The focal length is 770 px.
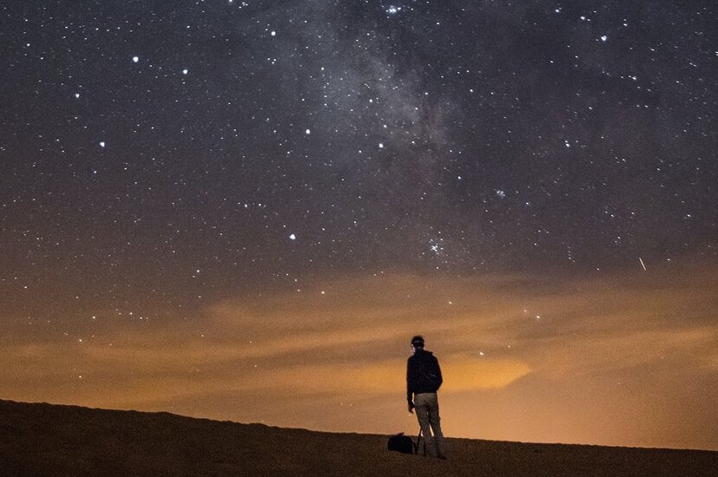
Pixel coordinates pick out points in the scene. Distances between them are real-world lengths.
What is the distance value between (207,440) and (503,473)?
3.68 m

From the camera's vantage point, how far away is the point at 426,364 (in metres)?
11.4

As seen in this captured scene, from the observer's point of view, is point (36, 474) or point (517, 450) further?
point (517, 450)

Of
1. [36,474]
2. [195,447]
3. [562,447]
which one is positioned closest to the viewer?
[36,474]

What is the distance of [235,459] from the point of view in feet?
28.0

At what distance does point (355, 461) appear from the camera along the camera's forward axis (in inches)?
359

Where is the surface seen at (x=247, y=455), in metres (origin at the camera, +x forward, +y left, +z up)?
(8.81, 1.28, -2.50)

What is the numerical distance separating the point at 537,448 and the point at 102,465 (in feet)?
26.5

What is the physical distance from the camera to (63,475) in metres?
6.58

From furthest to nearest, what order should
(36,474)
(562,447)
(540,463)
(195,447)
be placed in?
(562,447) > (540,463) > (195,447) > (36,474)

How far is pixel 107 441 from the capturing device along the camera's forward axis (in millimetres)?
8274

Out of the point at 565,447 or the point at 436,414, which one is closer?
the point at 436,414

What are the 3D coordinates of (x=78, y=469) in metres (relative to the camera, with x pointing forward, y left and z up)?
(6.87, 2.49, -2.06)

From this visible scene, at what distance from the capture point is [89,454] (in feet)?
24.8

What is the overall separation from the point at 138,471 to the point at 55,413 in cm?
289

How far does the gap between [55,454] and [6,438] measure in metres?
0.76

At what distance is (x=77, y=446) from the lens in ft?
25.8

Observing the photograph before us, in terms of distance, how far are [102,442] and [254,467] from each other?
5.34 ft

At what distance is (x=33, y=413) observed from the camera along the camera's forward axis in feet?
30.4

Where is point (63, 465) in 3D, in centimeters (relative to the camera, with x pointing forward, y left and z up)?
(695, 265, -204)

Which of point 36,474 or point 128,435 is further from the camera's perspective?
point 128,435

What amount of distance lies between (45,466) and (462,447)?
775cm

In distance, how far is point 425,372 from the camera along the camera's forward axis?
11.3 metres
